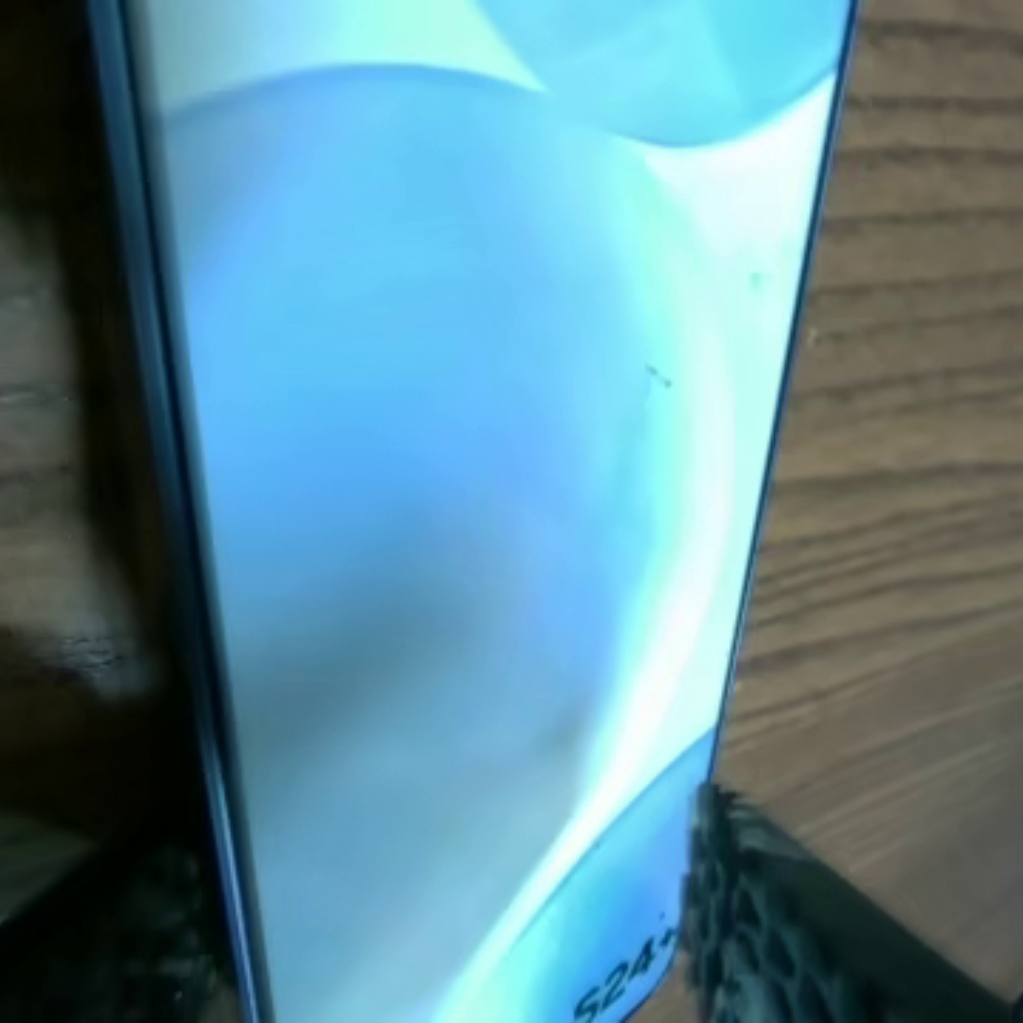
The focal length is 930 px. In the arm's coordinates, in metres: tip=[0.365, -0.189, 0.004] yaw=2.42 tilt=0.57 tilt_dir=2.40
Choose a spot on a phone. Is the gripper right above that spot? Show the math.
Phone: pixel (473, 197)
Going straight down, the gripper lands at: (431, 809)
Offset right in the image ≈ 0.003 m
Offset up in the image ≈ 0.063 m
Image right, in the arm's axes = (cos(yaw), sin(yaw)) = (cos(2.42), sin(2.42)) = (-0.751, 0.661)
Image up, in the arm's axes = (-sin(yaw), cos(yaw)) = (-0.661, -0.751)
Move = offset right × image right + offset up × image up = 0.003 × (-0.751, 0.661) + 0.063 × (-0.661, -0.751) = (-0.044, -0.045) m
Goal = tip + move = (0.365, -0.189) + (-0.044, -0.045) = (0.321, -0.234) m
Length of the move = √((-0.044)² + (-0.045)²) = 0.063 m
Lined up (within 0.02 m)? 0.063 ≥ 0.02, so no
